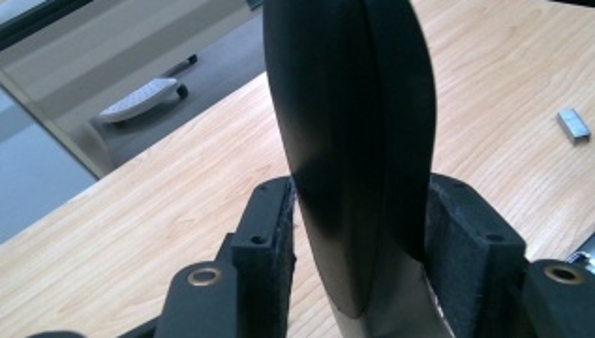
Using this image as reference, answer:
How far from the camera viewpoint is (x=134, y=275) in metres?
0.404

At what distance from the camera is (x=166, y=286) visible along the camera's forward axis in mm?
379

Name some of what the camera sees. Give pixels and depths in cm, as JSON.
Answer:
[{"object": "small metal strip", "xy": [573, 122], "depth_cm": 33.0}]

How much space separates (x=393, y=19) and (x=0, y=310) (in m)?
0.526

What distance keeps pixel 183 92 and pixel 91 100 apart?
24.34 inches

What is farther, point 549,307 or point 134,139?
point 134,139

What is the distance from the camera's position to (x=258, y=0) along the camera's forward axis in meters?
1.577

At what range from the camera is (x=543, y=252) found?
0.274 m

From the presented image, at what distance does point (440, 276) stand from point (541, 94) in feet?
1.204

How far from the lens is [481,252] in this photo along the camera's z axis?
70 mm

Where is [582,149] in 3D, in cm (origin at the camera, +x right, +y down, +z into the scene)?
(23.2, -1.6, 32.0)

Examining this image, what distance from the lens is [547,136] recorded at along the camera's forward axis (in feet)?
1.122

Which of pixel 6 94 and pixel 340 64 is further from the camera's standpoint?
pixel 6 94

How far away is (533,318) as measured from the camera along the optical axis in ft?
0.198

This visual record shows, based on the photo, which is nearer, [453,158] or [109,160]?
[453,158]

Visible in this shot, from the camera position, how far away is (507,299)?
6.9 centimetres

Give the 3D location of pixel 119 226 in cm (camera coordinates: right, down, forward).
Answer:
(-20.2, 6.5, 46.9)

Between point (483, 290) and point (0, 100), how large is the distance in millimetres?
1481
